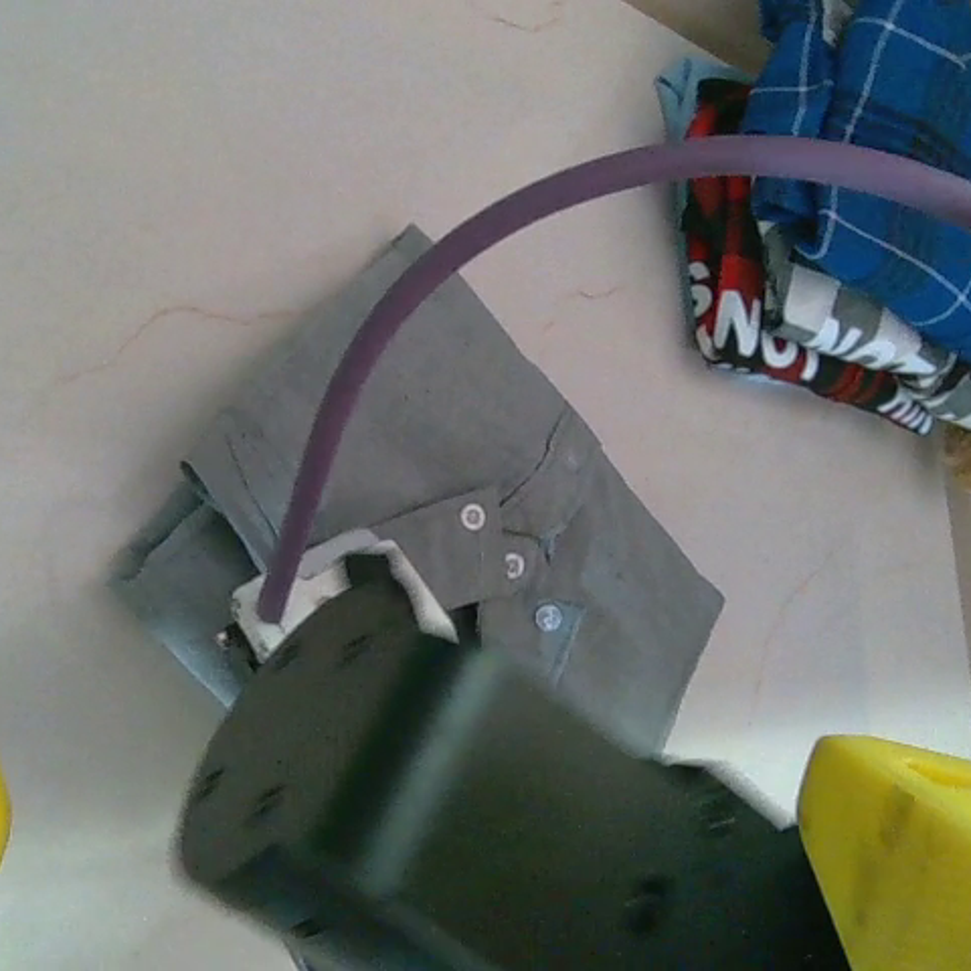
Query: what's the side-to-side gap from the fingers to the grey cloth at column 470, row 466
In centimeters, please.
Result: Right by 3.6 cm
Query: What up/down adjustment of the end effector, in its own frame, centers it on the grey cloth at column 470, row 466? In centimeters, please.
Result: Down by 8.5 cm
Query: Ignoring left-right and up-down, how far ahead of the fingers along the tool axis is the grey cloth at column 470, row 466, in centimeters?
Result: About 27.8 cm
